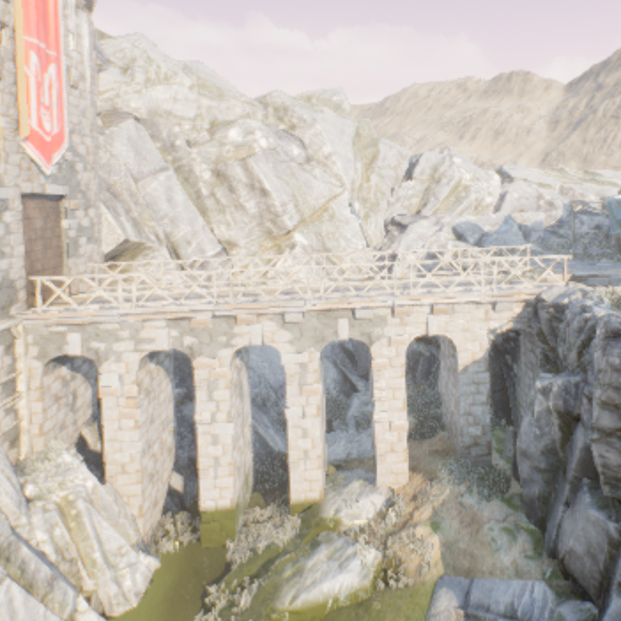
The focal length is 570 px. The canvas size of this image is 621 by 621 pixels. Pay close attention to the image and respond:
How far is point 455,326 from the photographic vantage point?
1979cm

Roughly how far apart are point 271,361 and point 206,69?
23180 mm

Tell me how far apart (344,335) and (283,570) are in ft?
23.0

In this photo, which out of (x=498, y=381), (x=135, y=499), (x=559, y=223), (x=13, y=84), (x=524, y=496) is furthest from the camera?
(x=559, y=223)

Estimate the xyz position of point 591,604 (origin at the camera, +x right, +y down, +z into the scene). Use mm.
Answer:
(7044, 7170, 14414)

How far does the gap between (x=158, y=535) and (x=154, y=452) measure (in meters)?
2.74

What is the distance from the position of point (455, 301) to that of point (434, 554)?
763cm

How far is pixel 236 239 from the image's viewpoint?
3488 centimetres

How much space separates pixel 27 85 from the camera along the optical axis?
20.0 metres

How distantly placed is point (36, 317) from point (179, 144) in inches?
700

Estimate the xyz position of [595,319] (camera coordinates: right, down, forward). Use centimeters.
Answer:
(795, 26, 1495)

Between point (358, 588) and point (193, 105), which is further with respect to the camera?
point (193, 105)

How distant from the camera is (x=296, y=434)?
68.5ft

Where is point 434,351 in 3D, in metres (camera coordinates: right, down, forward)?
(7.09, 2.16, 31.90)

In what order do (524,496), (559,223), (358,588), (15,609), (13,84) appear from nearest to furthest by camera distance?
(15,609)
(358,588)
(524,496)
(13,84)
(559,223)

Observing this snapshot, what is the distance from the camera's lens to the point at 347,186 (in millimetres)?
38187

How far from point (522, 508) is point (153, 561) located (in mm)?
12030

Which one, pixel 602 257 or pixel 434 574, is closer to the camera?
pixel 434 574

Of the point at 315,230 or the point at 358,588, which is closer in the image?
the point at 358,588

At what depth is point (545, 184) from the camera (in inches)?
1904

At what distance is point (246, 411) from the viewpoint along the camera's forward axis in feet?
78.5

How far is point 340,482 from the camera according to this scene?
22.6 metres

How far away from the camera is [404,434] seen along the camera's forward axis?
67.7ft
